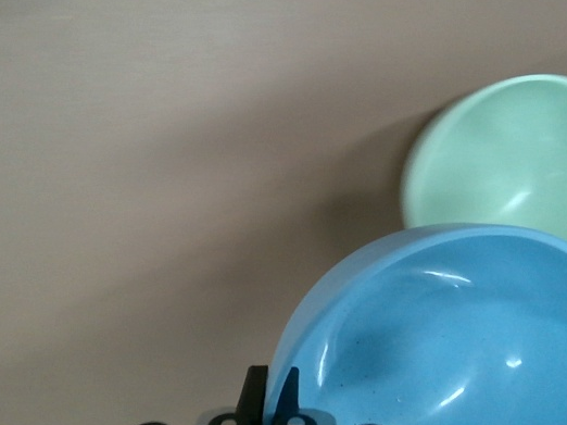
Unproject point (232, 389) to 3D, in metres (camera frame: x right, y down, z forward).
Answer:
(-0.041, 0.144, 0.338)

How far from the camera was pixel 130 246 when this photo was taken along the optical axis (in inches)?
11.53

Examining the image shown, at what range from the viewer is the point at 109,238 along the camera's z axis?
0.290 metres

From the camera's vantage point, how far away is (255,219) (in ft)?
0.966

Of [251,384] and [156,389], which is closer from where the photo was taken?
[251,384]

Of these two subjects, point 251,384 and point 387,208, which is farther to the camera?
point 387,208

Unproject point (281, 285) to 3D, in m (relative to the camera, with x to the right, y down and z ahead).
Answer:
(-0.001, 0.054, 0.312)

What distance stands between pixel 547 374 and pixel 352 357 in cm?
7.9

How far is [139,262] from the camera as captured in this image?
0.297m

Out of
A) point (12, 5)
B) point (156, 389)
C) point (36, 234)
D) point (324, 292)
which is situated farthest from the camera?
point (156, 389)

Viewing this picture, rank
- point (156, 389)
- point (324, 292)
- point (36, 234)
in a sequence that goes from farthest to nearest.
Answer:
point (156, 389) → point (36, 234) → point (324, 292)

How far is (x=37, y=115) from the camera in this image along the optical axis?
0.862 feet

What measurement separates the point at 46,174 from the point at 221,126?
116 mm

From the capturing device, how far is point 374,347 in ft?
0.561

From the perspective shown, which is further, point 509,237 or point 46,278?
point 46,278

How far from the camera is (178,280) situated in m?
0.304

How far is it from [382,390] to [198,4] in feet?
0.756

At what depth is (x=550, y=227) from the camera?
0.292 metres

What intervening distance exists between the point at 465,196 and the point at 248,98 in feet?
0.546

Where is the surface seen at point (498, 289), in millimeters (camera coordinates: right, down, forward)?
(85, 31, 162)

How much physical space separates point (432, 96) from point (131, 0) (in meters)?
0.193

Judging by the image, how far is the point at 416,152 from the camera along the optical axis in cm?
28.7

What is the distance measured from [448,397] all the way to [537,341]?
0.044 meters
